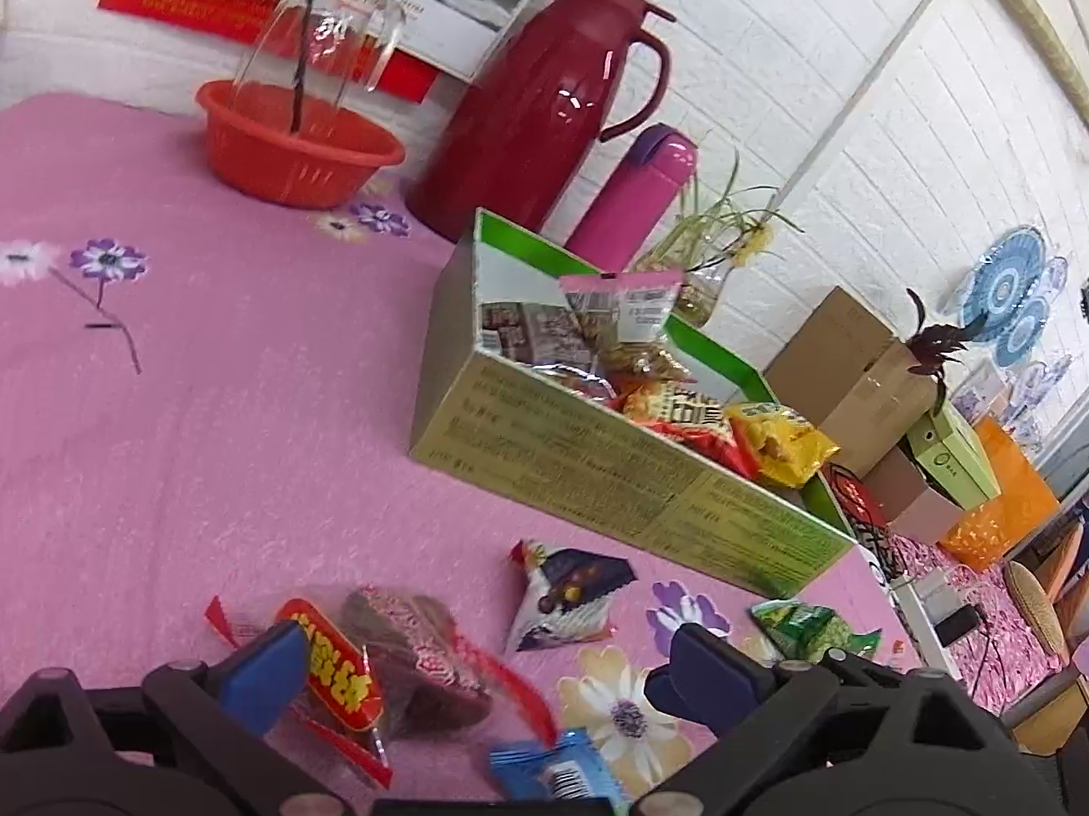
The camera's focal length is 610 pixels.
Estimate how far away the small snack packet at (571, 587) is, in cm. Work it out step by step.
Physical span: about 3.8 cm
Opposite edges: (569, 643), (574, 549)
Apparent span = sqrt((574 - 569)^2 + (643 - 549)^2) = 94 px
Distance from the camera = focal length * physical span / apparent span = 610 * 3.8 / 94 = 24.7 cm
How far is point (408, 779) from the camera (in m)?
0.180
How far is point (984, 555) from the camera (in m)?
1.077
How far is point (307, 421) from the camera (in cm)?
27.0
